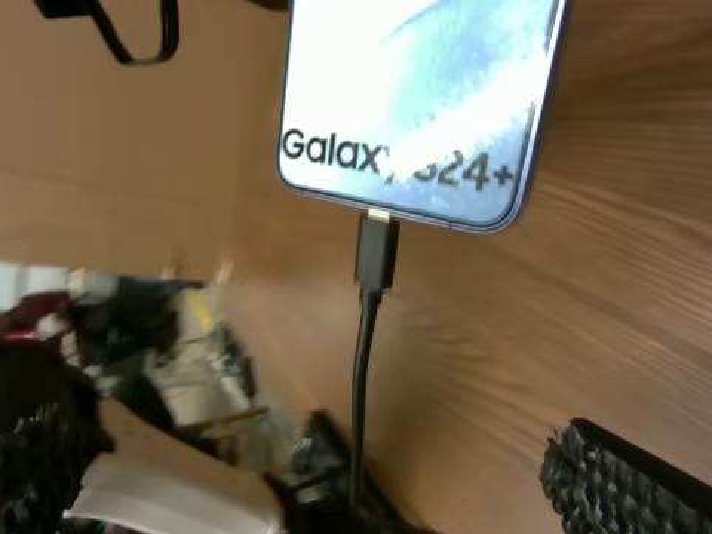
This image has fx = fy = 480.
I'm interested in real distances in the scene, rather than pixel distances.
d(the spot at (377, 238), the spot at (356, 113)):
3 cm
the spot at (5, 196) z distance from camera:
72 cm
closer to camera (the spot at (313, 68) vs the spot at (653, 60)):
the spot at (313, 68)
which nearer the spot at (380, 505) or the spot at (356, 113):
the spot at (356, 113)
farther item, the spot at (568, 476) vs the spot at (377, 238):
the spot at (377, 238)
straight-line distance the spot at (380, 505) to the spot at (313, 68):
50 cm
